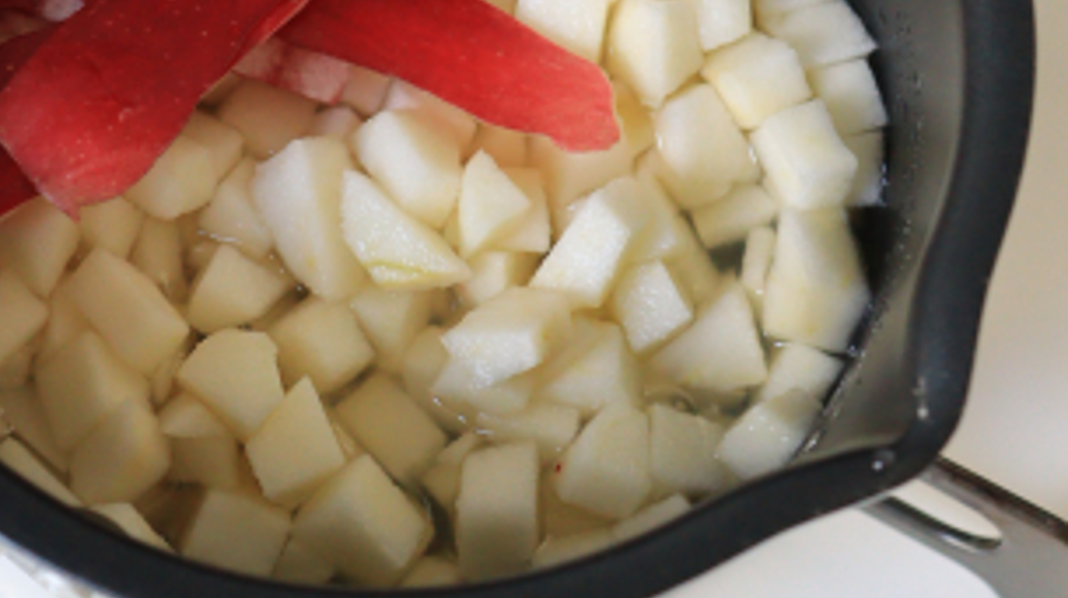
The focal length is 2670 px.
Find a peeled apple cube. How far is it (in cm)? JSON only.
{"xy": [309, 215], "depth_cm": 34.1}
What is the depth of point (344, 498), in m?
0.327
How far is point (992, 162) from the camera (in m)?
0.297
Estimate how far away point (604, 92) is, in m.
0.345
